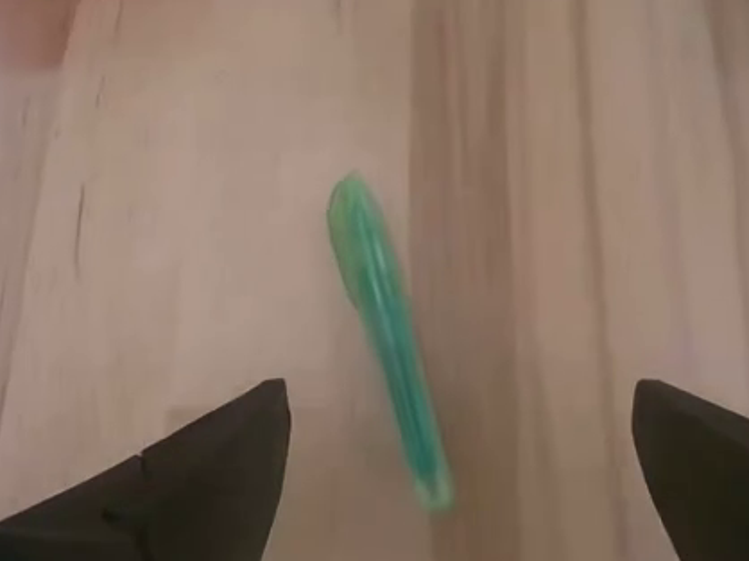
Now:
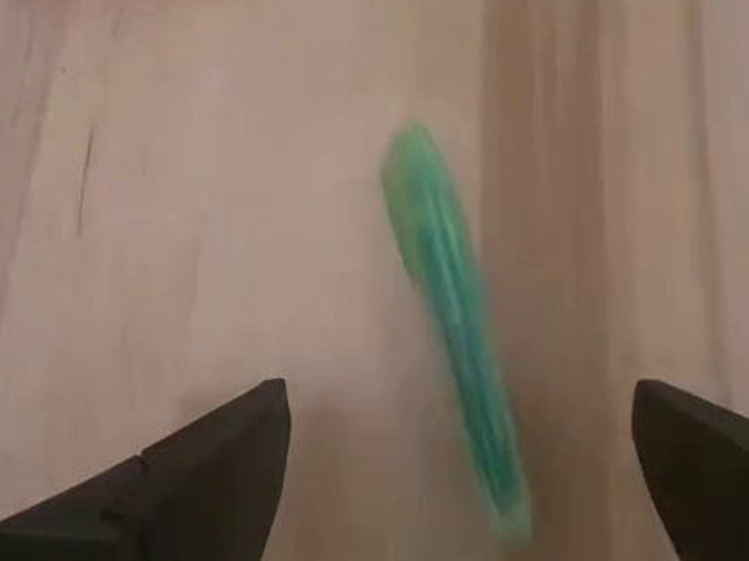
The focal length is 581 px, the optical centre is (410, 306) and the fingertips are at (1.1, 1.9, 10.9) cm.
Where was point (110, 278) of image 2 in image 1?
[104, 310]
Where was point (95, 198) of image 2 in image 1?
[89, 244]
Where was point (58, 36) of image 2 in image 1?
[51, 106]
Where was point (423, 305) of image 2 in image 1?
[362, 327]
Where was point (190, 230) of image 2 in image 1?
[169, 264]
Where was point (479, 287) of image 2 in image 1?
[407, 306]
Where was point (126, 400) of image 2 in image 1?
[122, 411]
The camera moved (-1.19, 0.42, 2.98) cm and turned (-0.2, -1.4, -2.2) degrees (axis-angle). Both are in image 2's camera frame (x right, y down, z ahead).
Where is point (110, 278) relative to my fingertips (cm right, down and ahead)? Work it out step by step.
Match in image 1: (104, 310)
Lens distortion: small
Corrected for the turn = (104, 310) rotated by (0.2, 1.4, 2.2) degrees = (122, 297)
Shift in y = 297 - 278 = 19 px
Pixels from centre = 297 - 306 = -9 px
Depth = (focal length · move down - pixels from centre · move ahead) / shift = (581 · 0.42 - (-9) · 2.98) / 19 = (244.02 - (-26.82)) / 19 = 270.84 / 19 = 14.3 cm
Right of the camera = (x - centre x) · depth / focal length = (110 - 410) · 14.3 / 581 = -7.4 cm
Down from the camera = (y - centre y) · depth / focal length = (278 - 306) · 14.3 / 581 = -0.7 cm
Offset = (right, down, depth) - fingertips = (-7.4, -0.7, 14.3) - (1.1, 1.9, 10.9) = (-8.5, -2.6, 3.4) cm
Is that point where the fingertips would close? no
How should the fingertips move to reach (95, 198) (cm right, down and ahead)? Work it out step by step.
Match in image 1: (89, 244)
Lens distortion: small
Corrected for the turn = (89, 244) rotated by (0.2, 1.4, 2.2) degrees = (110, 231)
Shift in y = 231 - 198 = 33 px
Pixels from centre = 231 - 306 = -75 px
Depth = (focal length · move down - pixels from centre · move ahead) / shift = (581 · 0.42 - (-75) · 2.98) / 33 = (244.02 - (-223.5)) / 33 = 467.52 / 33 = 14.2 cm
Right of the camera = (x - centre x) · depth / focal length = (95 - 410) · 14.2 / 581 = -7.7 cm
Down from the camera = (y - centre y) · depth / focal length = (198 - 306) · 14.2 / 581 = -2.6 cm
Offset = (right, down, depth) - fingertips = (-7.7, -2.6, 14.2) - (1.1, 1.9, 10.9) = (-8.8, -4.5, 3.3) cm
Is that point where the fingertips would close? no
